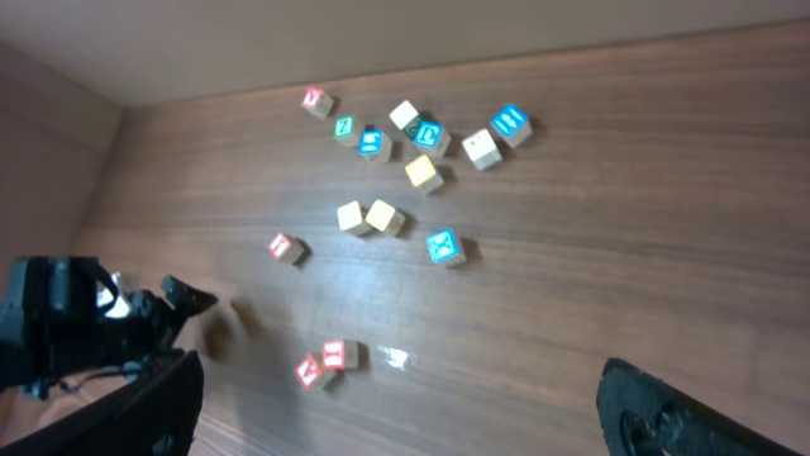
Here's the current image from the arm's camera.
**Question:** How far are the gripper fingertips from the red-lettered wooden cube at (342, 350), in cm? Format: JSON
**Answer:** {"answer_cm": 38.4}

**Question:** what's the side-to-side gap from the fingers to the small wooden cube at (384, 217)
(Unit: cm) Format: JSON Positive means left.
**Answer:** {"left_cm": 2.3}

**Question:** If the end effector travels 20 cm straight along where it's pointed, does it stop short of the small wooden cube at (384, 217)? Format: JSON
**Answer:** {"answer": true}

